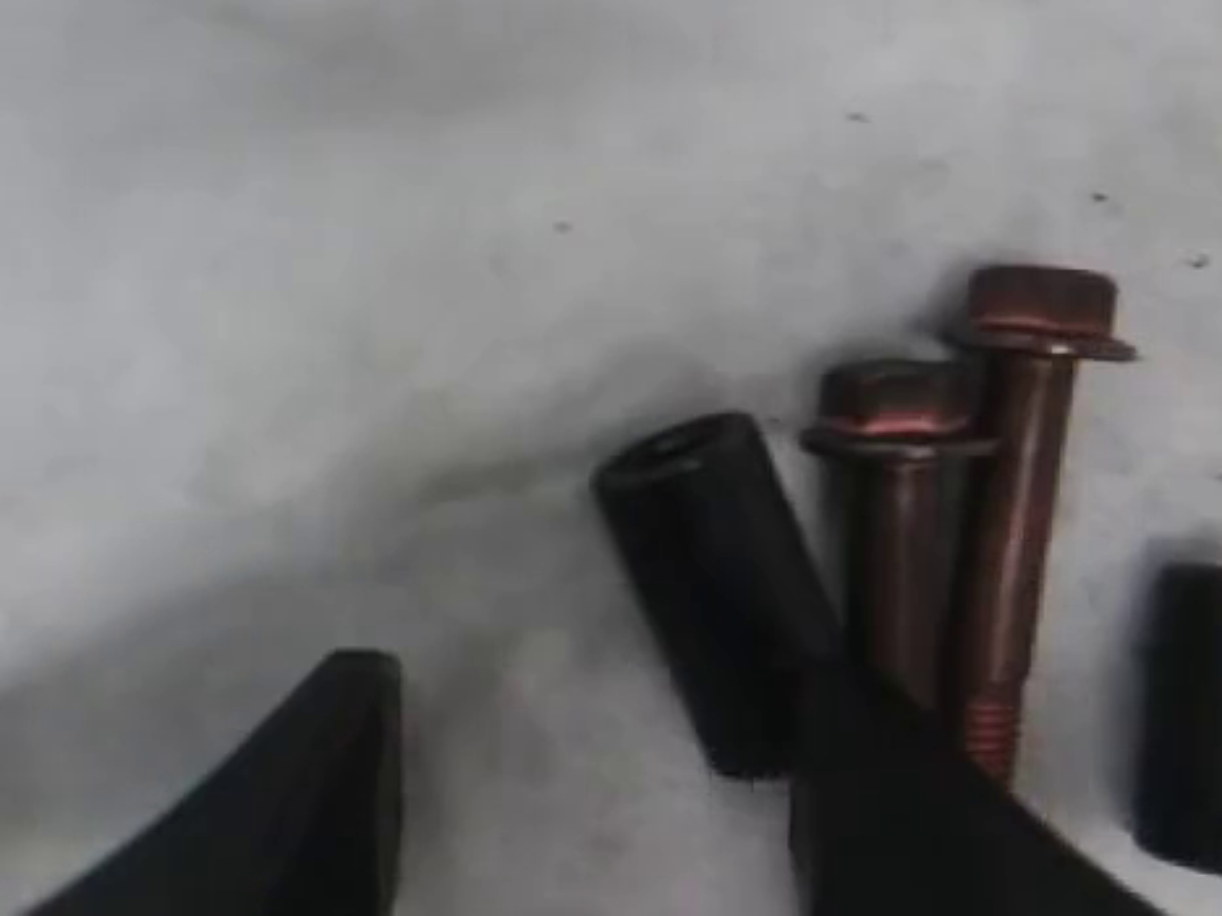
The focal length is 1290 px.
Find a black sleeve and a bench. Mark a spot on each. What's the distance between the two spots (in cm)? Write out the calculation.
Black sleeve: at (718, 590), depth ≈ 12.7 cm
Bench: at (145, 145), depth ≈ 12.3 cm
Difference in the image plane ≈ 7.0 cm
Depth difference = 12.7 − 12.3 = 0.4 cm
Total distance = √(difference in the image plane² + depth difference²) = √(7.0² + 0.4²) = 7.0 cm
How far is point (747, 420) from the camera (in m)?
0.133
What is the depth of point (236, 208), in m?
0.126
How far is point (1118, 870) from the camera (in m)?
0.160
